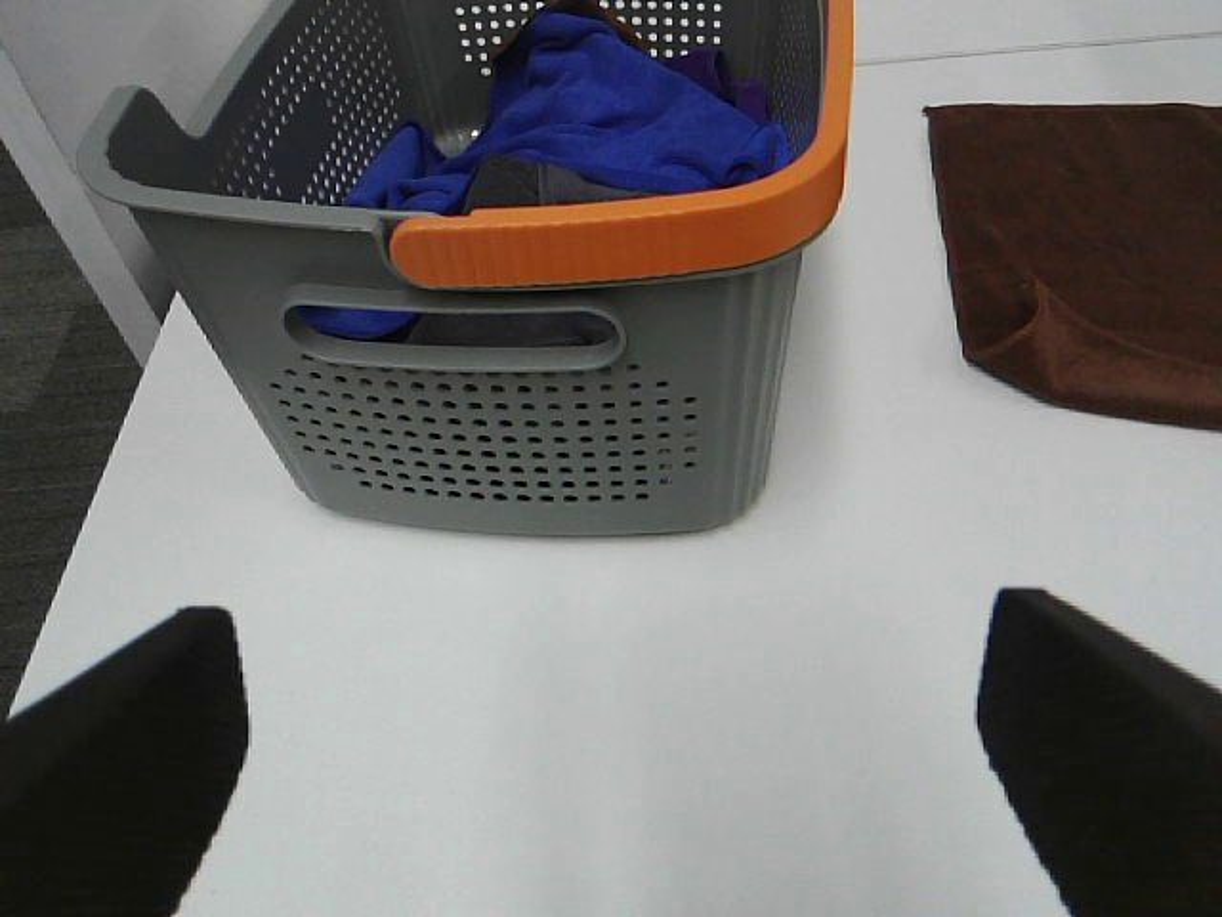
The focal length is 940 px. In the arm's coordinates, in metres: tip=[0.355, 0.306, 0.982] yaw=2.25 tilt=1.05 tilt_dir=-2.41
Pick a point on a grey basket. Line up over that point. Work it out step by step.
Grey basket: pixel (556, 419)
Going straight down, the gripper lands: below the image
Gap right in the image ≈ -0.030 m
Gap up in the image ≈ 0.178 m
Image right, in the arm's axes = (cos(yaw), sin(yaw)) = (cos(2.25), sin(2.25)) = (-0.628, 0.778)
Image up, in the arm's axes = (-sin(yaw), cos(yaw)) = (-0.778, -0.628)
Move = gap right * image right + gap up * image up = -0.030 * (-0.628, 0.778) + 0.178 * (-0.778, -0.628) = (-0.120, -0.135) m
Target = tip + move = (0.355, 0.306) + (-0.120, -0.135) = (0.235, 0.171) m
Distance to move = sqrt((-0.120)^2 + (-0.135)^2) = 0.181 m
Lined up before the move (within 0.02 m)? 0.181 >= 0.02, so no
